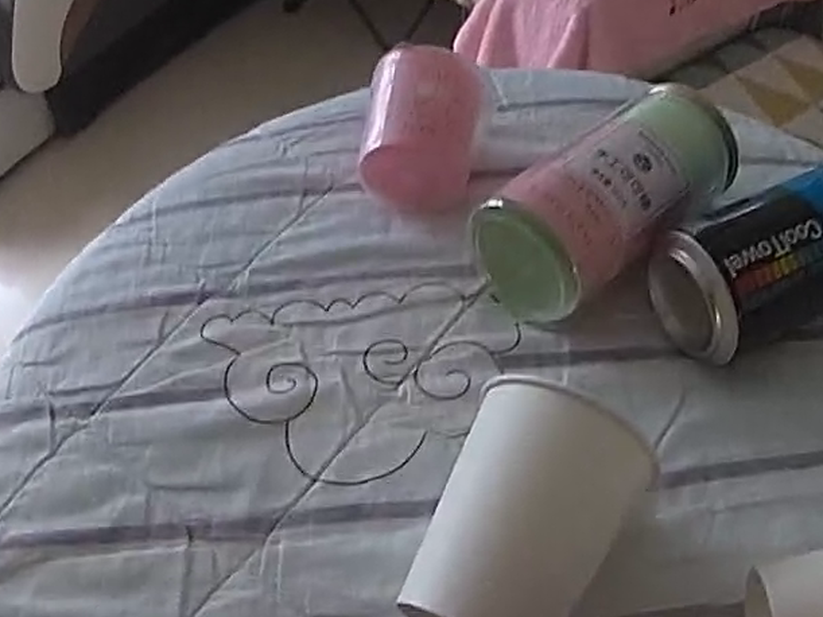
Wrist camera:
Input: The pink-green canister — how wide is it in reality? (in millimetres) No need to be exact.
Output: 57 mm
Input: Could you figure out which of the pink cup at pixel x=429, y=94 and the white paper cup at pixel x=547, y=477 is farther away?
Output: the pink cup
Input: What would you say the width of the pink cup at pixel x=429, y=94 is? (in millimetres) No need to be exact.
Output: 53 mm
